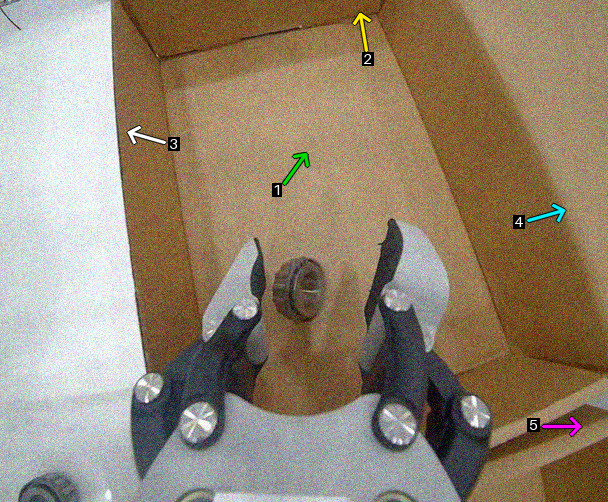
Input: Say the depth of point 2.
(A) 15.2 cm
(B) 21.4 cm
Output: B
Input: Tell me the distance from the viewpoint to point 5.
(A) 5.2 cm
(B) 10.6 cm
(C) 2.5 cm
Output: B
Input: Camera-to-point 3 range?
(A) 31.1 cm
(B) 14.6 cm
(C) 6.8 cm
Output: B
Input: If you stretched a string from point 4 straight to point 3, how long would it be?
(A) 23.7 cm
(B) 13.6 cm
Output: A
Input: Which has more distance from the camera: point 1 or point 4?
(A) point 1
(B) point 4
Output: A
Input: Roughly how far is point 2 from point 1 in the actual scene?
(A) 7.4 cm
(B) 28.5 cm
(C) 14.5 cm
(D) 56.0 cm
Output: C
